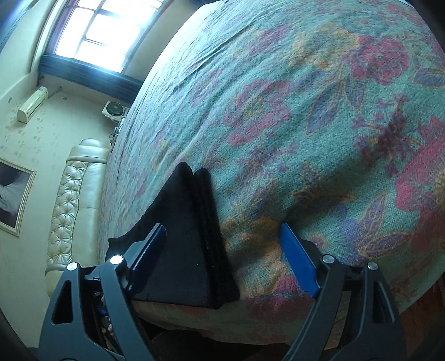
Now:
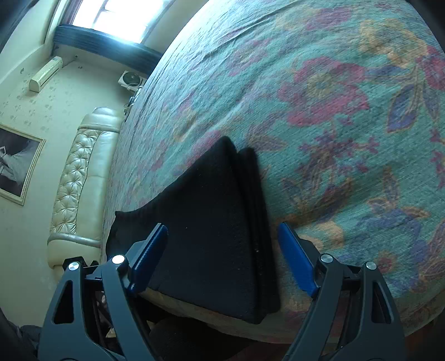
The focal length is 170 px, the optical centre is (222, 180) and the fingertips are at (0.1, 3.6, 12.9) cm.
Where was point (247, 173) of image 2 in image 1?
[201, 188]
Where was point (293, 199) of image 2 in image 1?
[232, 203]
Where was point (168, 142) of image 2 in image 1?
[148, 170]
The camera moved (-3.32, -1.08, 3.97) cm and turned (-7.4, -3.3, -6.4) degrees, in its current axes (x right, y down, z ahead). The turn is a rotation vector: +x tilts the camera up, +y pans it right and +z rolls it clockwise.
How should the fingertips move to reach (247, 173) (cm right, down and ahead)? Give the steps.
Same point in image 1: (201, 188)
Lens distortion: small
With the camera's turn undone = (201, 188) rotated by (7.4, 3.3, 6.4) degrees = (211, 164)
Disparity in x = 211 − 247 = -36 px
Pixels from centre = 211 − 222 = -11 px
Depth = (focal length × move right − pixels from centre × move ahead) ÷ disparity = (170 × (-3.32) − (-11) × 3.97) ÷ (-36) = (-564.4 − (-43.67)) ÷ (-36) = -520.73 ÷ (-36) = 14.5 cm
Right of the camera = (x − centre x) × depth ÷ focal length = (247 − 222) × 14.5 ÷ 170 = 2.1 cm
Down from the camera = (y − centre y) × depth ÷ focal length = (173 − 180) × 14.5 ÷ 170 = -0.6 cm
From the fingertips = (right, down, depth) − fingertips = (2.1, -0.6, 14.5) − (0.1, 3.6, 12.9) = (2.0, -4.2, 1.6) cm
Between the fingers? no
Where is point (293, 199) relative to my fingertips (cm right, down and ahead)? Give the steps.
Same point in image 1: (232, 203)
Lens distortion: too large to triangulate
Depth by eye ≈ 11.6 cm
Right of the camera ≈ 5.1 cm
Down from the camera ≈ 1.4 cm
From the fingertips = (right, down, depth) − fingertips = (5.1, 1.4, 11.6) − (0.1, 3.6, 12.9) = (5.0, -2.2, -1.3) cm
Between the fingers? no
